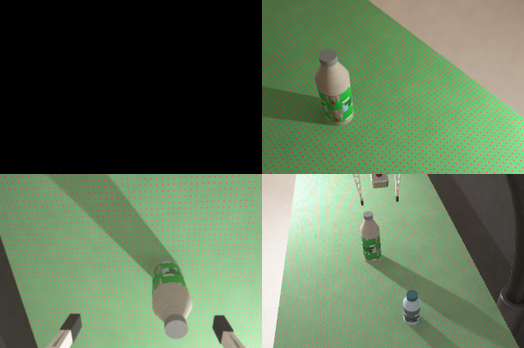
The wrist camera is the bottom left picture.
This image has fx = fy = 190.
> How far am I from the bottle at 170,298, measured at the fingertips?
14.6cm.
